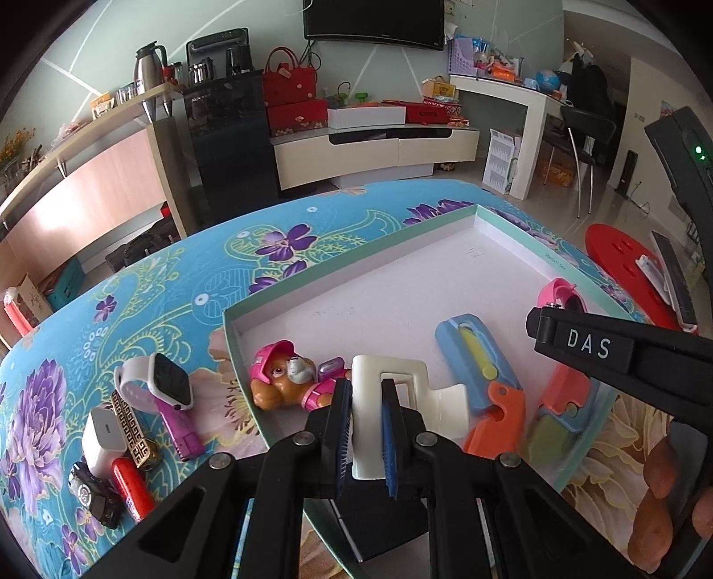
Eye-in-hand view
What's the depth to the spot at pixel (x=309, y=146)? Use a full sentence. The z-distance from the camera to the spot at pixel (x=309, y=146) is 105.9 cm.
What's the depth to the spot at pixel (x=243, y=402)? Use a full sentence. The z-distance from the camera to the spot at pixel (x=243, y=402) is 17.3 cm.
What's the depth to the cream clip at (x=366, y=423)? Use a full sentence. The z-distance from the camera to the cream clip at (x=366, y=423) is 9.9 cm.
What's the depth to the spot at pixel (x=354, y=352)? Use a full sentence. The z-distance from the camera to the spot at pixel (x=354, y=352) is 19.6 cm.
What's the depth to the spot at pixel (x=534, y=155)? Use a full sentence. The z-distance from the camera to the spot at pixel (x=534, y=155) is 117.7 cm.
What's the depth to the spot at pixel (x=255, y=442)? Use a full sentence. The z-distance from the camera to the spot at pixel (x=255, y=442) is 15.4 cm.
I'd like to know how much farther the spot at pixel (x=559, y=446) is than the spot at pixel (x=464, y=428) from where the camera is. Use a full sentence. The difference in camera distance, the spot at pixel (x=559, y=446) minus the spot at pixel (x=464, y=428), is 2.0 cm.
